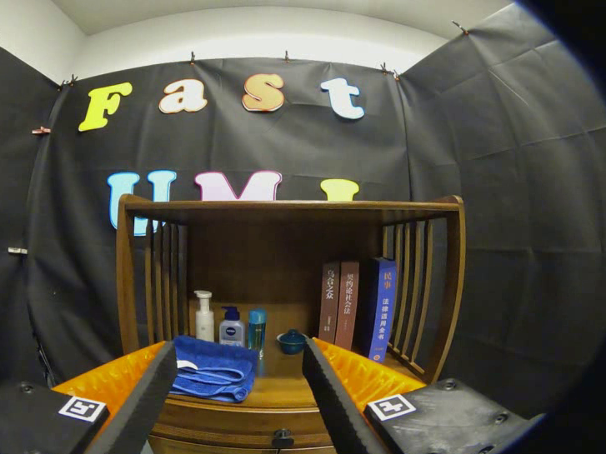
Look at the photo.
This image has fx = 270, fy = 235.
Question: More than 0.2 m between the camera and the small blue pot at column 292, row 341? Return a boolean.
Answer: True

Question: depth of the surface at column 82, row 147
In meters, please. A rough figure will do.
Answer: Around 0.97 m.

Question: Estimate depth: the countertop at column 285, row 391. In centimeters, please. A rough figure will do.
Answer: Around 42 cm.

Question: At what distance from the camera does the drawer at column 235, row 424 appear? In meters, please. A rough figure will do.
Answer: Around 0.33 m.

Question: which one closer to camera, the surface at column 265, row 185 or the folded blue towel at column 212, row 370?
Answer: The folded blue towel at column 212, row 370.

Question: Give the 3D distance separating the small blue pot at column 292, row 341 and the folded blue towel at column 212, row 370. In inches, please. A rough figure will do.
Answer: Around 9 in.

